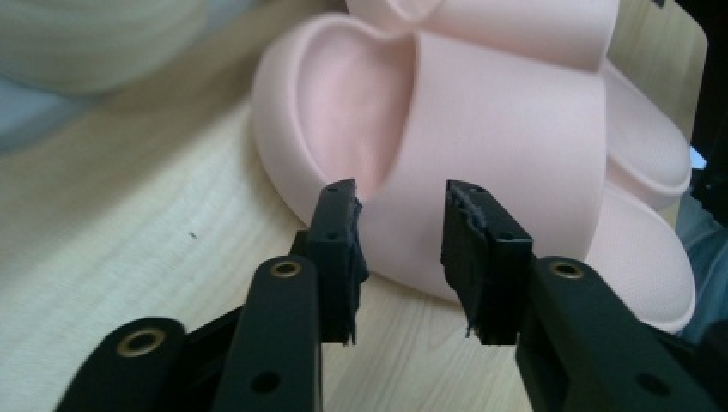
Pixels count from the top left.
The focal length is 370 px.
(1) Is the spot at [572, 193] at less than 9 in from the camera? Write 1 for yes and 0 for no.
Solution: 1
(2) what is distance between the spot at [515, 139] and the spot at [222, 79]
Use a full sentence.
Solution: The estimated distance from the spot at [222, 79] to the spot at [515, 139] is 5.3 in.
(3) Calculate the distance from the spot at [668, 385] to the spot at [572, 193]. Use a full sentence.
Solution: The real-world distance between the spot at [668, 385] and the spot at [572, 193] is approximately 3.8 in.
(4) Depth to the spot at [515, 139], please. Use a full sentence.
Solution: The camera depth at the spot at [515, 139] is 5.3 in.
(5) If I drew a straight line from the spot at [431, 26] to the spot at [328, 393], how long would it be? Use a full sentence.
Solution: The spot at [431, 26] and the spot at [328, 393] are 6.7 in apart.
